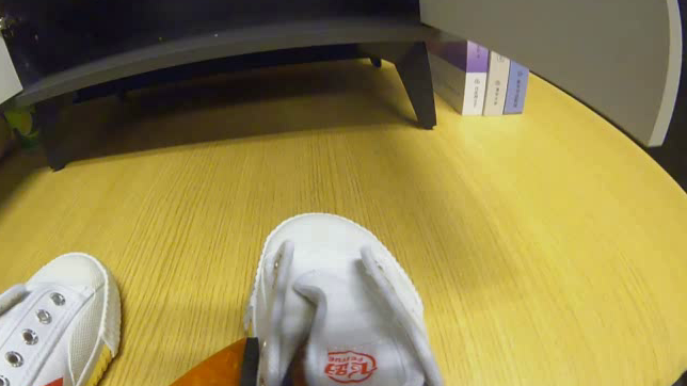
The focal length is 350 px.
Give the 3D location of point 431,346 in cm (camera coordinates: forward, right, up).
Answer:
(17.3, 5.5, -9.6)

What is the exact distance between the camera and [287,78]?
52.9 cm

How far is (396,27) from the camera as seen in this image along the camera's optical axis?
0.287 metres

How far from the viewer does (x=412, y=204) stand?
27.2 centimetres

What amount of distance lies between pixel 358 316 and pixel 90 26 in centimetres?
63.1

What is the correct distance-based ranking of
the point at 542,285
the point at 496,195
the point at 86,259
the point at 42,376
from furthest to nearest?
the point at 496,195
the point at 542,285
the point at 86,259
the point at 42,376

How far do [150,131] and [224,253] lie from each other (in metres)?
0.276

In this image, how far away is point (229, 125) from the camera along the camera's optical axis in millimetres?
395

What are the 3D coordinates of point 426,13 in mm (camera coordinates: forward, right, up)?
(271, 86, 183)

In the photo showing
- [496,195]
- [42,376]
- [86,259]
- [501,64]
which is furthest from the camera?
[501,64]

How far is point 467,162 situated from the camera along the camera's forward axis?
1.048 feet

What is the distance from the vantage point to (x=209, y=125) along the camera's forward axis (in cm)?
39.8

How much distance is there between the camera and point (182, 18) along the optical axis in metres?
0.470

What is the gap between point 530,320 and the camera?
0.181 meters

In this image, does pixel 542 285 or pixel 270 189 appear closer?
pixel 542 285

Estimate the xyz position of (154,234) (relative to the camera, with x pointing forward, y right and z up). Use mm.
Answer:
(245, -152, -39)

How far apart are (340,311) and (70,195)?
0.332 m

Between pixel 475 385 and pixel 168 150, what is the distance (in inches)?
15.13

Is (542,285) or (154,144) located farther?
(154,144)

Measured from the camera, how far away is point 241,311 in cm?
19.4

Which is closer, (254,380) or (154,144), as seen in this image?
(254,380)

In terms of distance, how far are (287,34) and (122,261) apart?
0.872 feet

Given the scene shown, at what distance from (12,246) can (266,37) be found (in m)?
0.348
